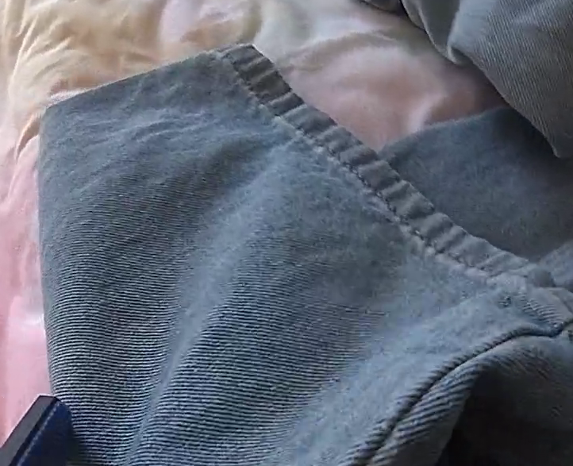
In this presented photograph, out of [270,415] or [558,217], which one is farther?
[558,217]

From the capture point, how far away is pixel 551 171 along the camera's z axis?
15.7 cm

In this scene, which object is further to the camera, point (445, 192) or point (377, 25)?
point (377, 25)

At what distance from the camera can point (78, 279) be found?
122 mm

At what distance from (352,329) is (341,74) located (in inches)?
5.99

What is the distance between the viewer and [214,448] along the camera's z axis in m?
0.089

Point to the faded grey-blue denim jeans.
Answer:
(248, 305)

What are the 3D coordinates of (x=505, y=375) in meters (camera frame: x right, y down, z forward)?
(0.041, 0.025, 0.081)

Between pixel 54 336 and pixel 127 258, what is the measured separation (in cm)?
2.9

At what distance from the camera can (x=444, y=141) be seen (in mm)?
176

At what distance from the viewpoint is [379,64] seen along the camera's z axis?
0.219 m

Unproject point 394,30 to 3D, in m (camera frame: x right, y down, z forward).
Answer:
(0.056, -0.103, 0.230)

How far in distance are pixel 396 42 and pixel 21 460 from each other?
229 mm

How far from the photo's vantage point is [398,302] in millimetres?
107

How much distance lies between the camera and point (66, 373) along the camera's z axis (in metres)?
0.109

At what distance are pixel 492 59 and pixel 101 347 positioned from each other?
0.492 ft

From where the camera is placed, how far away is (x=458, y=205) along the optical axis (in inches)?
6.28

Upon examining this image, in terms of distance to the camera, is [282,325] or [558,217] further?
[558,217]
